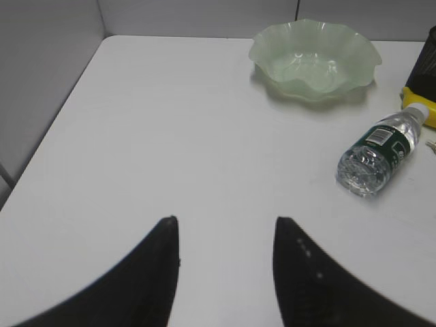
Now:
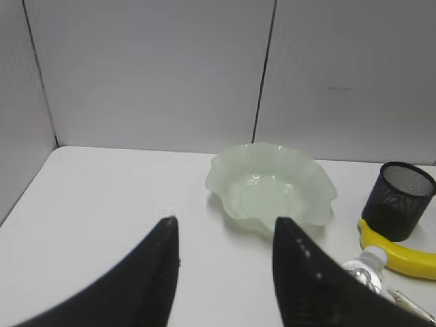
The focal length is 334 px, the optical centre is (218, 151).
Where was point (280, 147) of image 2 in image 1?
[324, 24]
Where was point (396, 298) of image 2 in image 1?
[434, 148]
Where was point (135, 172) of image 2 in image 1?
[180, 54]
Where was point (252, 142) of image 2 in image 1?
[295, 20]
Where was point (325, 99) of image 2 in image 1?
out of view
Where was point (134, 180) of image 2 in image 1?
[180, 61]
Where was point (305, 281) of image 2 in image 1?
on the gripper
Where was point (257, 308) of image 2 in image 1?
[299, 155]
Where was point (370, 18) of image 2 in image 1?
out of view
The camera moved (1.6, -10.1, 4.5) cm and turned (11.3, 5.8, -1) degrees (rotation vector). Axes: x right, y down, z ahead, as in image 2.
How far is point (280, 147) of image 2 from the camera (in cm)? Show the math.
Match in image 1: (324, 24)
Lens distortion: small
Corrected for the turn = (324, 24) rotated by (-11.3, -5.8, 1) degrees = (285, 99)
Disparity in y = 99 - 147 = -48 px
Pixels from centre = 99 - 151 = -52 px
Depth = (focal length × move down - pixels from centre × move ahead) / disparity = (334 × (-10.1) - (-52) × 4.5) / (-48) = (-3373.4 - (-234)) / (-48) = -3139.4 / (-48) = 65.4 cm
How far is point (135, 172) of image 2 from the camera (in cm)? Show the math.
Match in image 1: (180, 54)
Lens distortion: small
Corrected for the turn = (180, 54) rotated by (-11.3, -5.8, 1) degrees = (148, 121)
Disparity in y = 121 - 172 = -51 px
Pixels from centre = 121 - 151 = -30 px
Depth = (focal length × move down - pixels from centre × move ahead) / disparity = (334 × (-10.1) - (-30) × 4.5) / (-51) = (-3373.4 - (-135)) / (-51) = -3238.4 / (-51) = 63.5 cm
